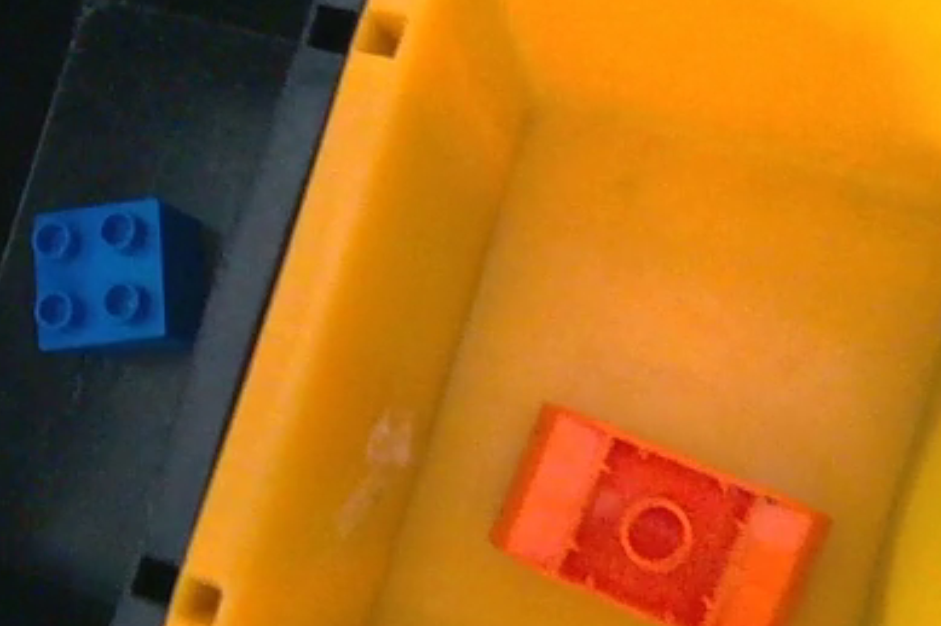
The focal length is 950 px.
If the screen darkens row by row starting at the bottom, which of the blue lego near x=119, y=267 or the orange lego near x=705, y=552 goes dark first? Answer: The orange lego
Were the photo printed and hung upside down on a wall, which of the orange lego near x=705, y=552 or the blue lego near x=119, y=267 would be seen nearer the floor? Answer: The blue lego
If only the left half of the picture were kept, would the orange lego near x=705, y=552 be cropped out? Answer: Yes
